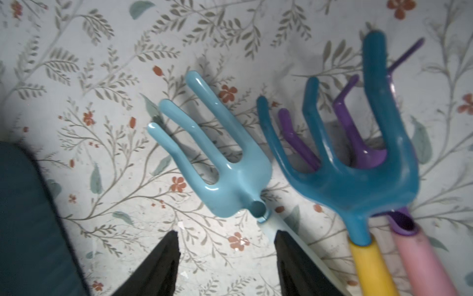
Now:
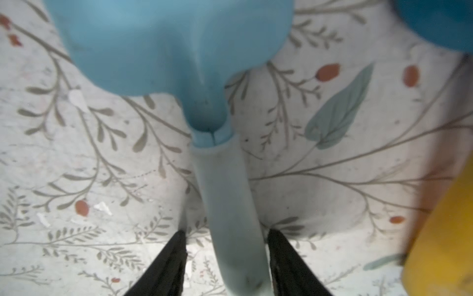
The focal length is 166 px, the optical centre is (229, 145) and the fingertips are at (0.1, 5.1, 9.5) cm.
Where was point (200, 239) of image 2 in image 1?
[235, 294]
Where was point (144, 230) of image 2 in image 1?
[204, 288]
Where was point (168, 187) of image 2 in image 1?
[216, 262]
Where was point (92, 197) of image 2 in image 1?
[180, 268]
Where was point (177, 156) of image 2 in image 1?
[220, 246]
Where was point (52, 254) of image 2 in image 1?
out of view
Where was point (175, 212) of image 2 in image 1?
[220, 277]
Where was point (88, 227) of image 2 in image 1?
[176, 286]
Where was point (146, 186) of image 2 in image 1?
[206, 262]
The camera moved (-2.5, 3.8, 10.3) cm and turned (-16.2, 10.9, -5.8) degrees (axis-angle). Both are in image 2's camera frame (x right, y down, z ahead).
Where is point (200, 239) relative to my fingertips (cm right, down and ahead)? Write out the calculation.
Same point in image 1: (235, 294)
Lens distortion: small, but non-square pixels can throw off triangulation
Depth ≈ 9.9 cm
Right of the camera ≈ -1.7 cm
Down from the camera ≈ 5.2 cm
Offset = (right, down, depth) - fingertips = (-1.7, 5.2, 9.9) - (0.1, 5.1, 9.5) = (-1.8, 0.1, 0.4) cm
Between the fingers? yes
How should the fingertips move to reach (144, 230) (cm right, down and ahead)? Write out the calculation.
Same point in image 1: (204, 288)
Lens distortion: small
Corrected for the turn = (204, 288) rotated by (16.2, -10.9, 5.8) degrees = (167, 221)
Parallax in x = 167 - 144 = 23 px
Pixels from centre = 167 - 229 = -62 px
Depth = (focal length · move right - pixels from centre · move ahead) / parallax = (166 · (-2.5) - (-62) · 10.3) / 23 = (-415 - (-638.6)) / 23 = 223.6 / 23 = 9.7 cm
Right of the camera ≈ -5.0 cm
Down from the camera ≈ 4.7 cm
Offset = (right, down, depth) - fingertips = (-5.0, 4.7, 9.7) - (0.1, 5.1, 9.5) = (-5.1, -0.4, 0.2) cm
Between the fingers? no
